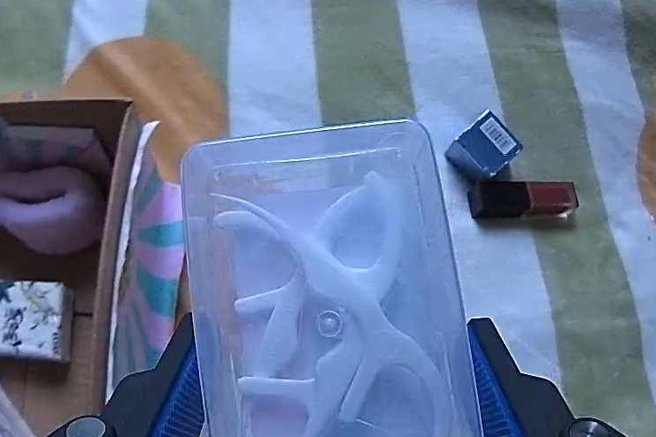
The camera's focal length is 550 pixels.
- distance camera the cardboard box @ (51,394)
A: 9.4 cm
B: 13.6 cm
C: 28.7 cm
D: 19.8 cm
- C: 28.7 cm
- Measured side to side, is the blue box @ (489,146) larger than 3.3 cm?
A: Yes
B: No
- A: Yes
- Quick one: depth of the blue box @ (489,146)?
A: 37.0 cm
B: 9.9 cm
C: 19.2 cm
- A: 37.0 cm
